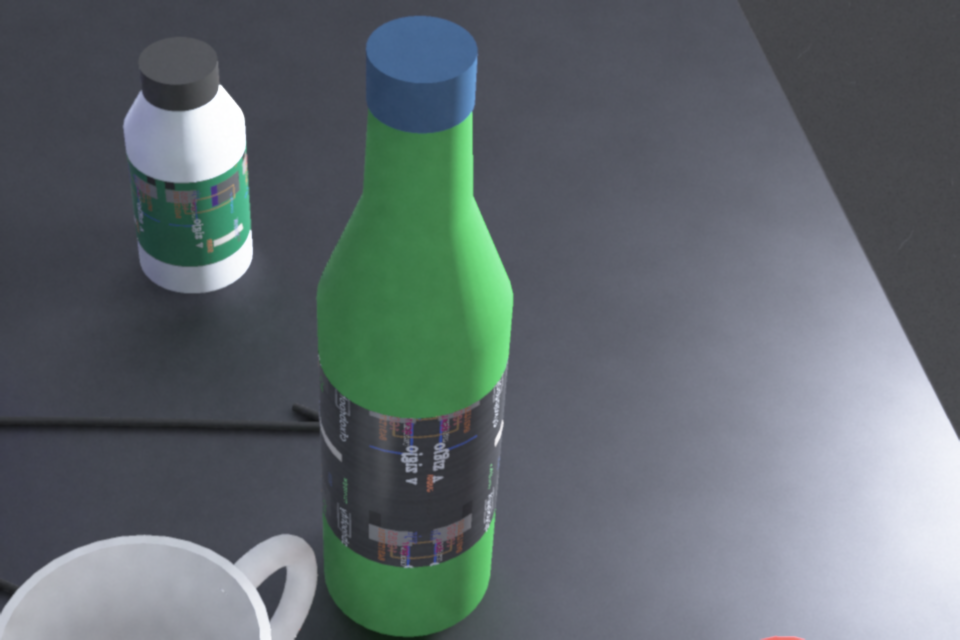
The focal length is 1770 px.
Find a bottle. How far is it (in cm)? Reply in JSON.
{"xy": [188, 170], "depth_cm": 68.7}
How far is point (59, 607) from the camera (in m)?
0.542
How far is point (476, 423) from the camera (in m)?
0.551
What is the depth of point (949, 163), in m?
2.237
